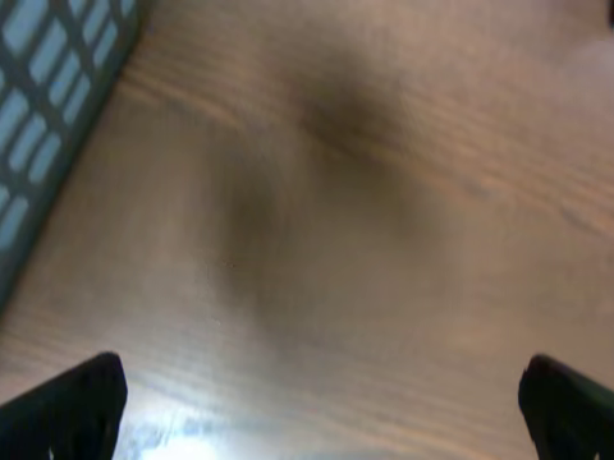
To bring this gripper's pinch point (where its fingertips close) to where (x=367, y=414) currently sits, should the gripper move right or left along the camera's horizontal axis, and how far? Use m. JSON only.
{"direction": "right", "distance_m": 0.037}

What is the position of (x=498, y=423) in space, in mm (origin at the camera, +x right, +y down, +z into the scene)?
(128, 130, 272)

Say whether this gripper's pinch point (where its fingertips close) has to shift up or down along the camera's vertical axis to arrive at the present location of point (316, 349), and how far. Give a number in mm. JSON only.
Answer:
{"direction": "down", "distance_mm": 43}

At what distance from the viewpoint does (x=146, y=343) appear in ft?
0.835

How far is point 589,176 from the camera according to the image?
320 millimetres

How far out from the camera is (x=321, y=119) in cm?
29.9

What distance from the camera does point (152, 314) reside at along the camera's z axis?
10.16 inches

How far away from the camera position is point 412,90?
313mm

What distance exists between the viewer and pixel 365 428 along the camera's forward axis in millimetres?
261

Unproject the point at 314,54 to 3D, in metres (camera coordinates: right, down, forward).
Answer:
(0.005, -0.130, 0.308)

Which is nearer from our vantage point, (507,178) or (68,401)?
(68,401)

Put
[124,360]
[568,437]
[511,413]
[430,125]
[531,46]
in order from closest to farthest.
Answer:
[568,437] → [124,360] → [511,413] → [430,125] → [531,46]

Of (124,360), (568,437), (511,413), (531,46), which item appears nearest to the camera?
(568,437)

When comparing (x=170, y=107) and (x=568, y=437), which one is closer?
(x=568, y=437)

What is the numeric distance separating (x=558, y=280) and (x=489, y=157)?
0.104 m

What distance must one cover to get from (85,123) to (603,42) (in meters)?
0.413

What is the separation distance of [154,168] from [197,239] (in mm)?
56

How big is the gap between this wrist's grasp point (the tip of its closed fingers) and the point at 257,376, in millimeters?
176

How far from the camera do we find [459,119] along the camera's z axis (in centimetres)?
31.4

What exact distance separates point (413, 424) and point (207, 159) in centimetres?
22.1

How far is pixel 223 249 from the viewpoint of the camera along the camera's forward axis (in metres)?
0.271

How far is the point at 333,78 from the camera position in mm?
306

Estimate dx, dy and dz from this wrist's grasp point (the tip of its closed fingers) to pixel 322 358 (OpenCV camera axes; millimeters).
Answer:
(8, 49, 171)

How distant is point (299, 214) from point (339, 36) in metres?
0.143

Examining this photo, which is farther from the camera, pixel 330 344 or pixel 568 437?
pixel 330 344

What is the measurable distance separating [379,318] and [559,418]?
0.648 feet

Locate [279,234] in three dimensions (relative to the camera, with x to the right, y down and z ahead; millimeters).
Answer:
(-18, 3, 278)
